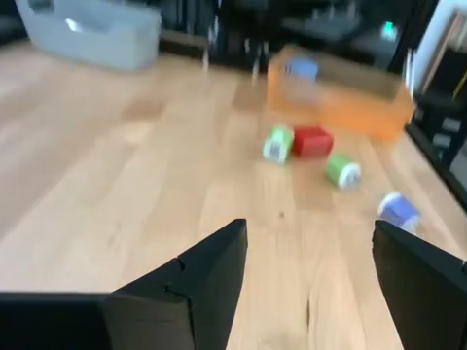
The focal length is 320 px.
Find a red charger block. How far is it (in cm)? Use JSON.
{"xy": [311, 139], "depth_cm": 42.5}
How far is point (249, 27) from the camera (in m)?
0.657
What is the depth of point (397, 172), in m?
0.462
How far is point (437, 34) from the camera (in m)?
3.077
